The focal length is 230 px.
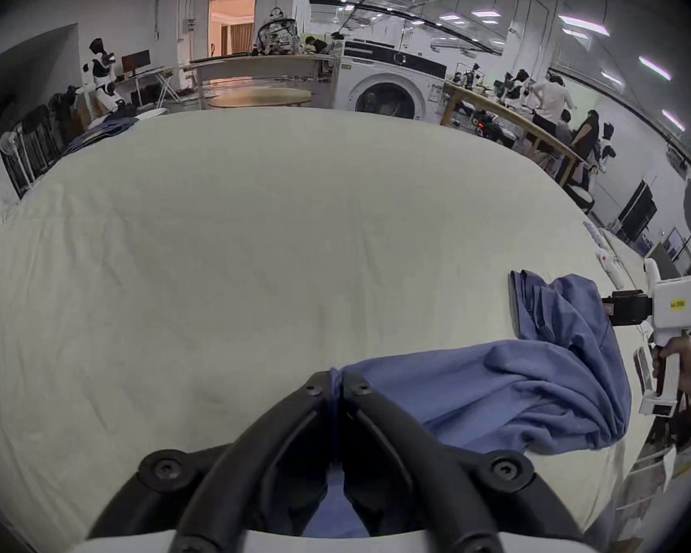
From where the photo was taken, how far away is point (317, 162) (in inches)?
15.03

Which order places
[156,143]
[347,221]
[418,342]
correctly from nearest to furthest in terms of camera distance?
1. [418,342]
2. [347,221]
3. [156,143]

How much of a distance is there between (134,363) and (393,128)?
77.4 centimetres

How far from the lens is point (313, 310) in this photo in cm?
21.6

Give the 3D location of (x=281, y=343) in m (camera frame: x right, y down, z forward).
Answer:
(-0.055, 0.058, 0.192)

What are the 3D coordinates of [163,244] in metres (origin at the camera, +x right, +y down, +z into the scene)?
(-0.215, -0.037, 0.222)

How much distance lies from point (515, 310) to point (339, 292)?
233 mm

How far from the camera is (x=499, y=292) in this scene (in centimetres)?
26.9

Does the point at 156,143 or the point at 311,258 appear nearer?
the point at 311,258

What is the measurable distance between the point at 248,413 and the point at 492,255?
362 mm

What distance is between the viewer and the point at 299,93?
126.9 centimetres

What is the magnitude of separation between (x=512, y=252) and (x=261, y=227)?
38.0 centimetres

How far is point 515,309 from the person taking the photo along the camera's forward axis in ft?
0.85

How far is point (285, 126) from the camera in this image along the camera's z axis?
49.8cm

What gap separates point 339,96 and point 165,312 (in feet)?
4.34

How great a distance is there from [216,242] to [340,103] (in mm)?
1233

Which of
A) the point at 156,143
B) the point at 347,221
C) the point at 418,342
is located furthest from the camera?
the point at 156,143

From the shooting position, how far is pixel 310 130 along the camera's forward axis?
493 mm

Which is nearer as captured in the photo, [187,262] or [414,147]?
[187,262]

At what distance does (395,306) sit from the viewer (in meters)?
0.23

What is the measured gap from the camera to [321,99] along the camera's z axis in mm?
1171

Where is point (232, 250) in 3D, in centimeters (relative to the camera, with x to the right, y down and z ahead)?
(-12.3, -2.8, 23.8)

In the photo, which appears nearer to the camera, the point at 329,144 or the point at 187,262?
the point at 187,262
